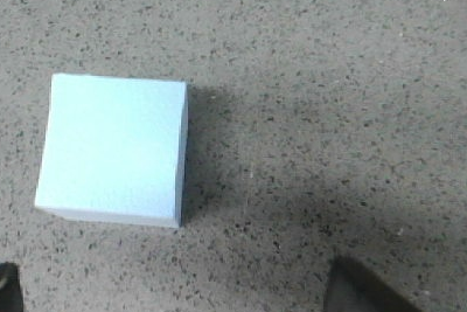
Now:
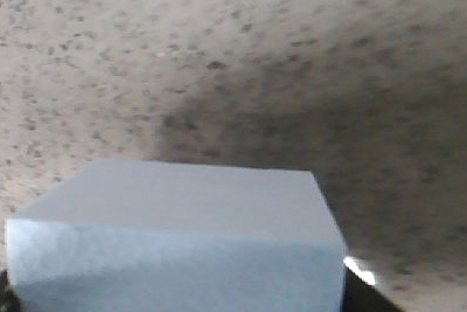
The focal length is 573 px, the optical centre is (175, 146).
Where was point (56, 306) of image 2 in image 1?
out of view
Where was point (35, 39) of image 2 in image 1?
out of view
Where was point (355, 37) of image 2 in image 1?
out of view
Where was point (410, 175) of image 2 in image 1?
out of view
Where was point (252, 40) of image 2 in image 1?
out of view
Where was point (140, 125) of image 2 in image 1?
out of view
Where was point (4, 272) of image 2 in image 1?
on the gripper
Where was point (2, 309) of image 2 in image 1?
on the gripper
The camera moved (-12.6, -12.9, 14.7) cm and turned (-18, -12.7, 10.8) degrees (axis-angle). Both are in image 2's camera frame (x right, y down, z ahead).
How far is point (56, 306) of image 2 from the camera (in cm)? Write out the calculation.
In image 1: out of view, so can't triangulate
Depth ≈ 10.5 cm
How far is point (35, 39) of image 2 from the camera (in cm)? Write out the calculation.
In image 1: out of view, so can't triangulate
Depth ≈ 19.6 cm
